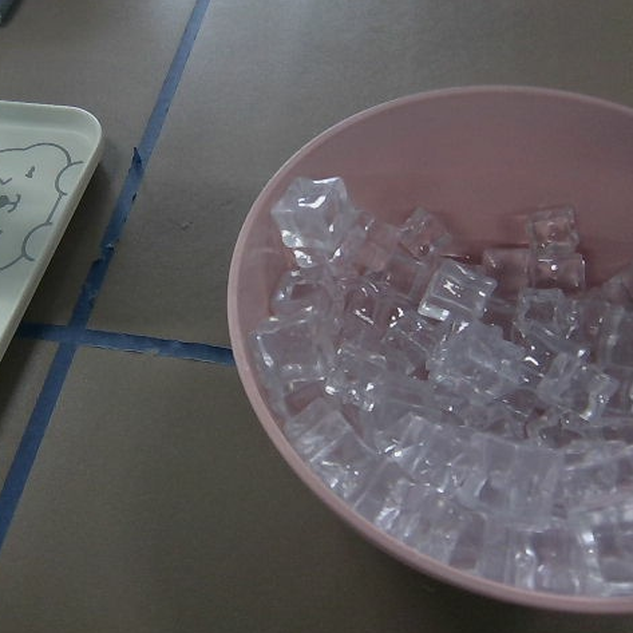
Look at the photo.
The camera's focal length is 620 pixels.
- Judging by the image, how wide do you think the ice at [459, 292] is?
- 2.5 cm
